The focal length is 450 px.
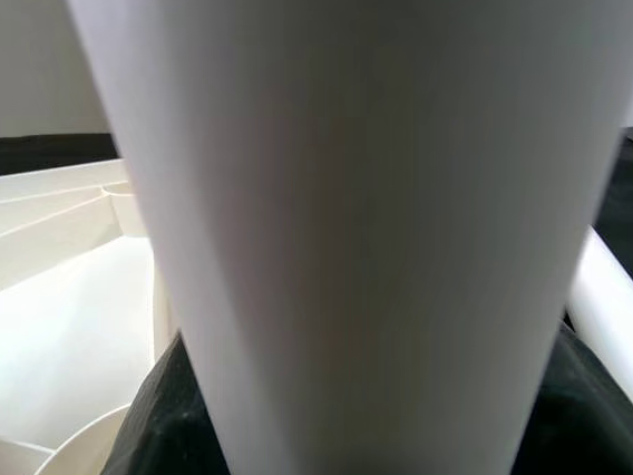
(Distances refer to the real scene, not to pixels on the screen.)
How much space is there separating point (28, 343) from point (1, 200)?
10.6 cm

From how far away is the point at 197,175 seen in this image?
0.05 m

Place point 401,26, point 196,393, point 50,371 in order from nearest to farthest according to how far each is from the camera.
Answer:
1. point 401,26
2. point 196,393
3. point 50,371

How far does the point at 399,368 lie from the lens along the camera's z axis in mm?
54

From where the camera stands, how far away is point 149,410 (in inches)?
2.38

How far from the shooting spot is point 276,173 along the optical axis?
1.74 inches

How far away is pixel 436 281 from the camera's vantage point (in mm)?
49

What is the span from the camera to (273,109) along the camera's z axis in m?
0.04

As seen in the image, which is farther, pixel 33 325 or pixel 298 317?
pixel 33 325

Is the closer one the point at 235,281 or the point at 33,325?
the point at 235,281

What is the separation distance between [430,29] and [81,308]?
0.30 meters

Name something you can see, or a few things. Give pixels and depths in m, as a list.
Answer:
- smooth round leg [363,243]: 0.047 m

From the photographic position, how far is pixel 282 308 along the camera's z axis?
0.168 ft

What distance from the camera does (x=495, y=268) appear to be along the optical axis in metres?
0.05

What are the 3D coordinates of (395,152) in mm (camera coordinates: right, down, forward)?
(7, -8, 43)

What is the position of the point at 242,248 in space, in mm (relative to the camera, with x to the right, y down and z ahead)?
(-8, 1, 49)

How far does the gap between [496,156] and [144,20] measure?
36 millimetres

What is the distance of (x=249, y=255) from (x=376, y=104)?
2.1 centimetres
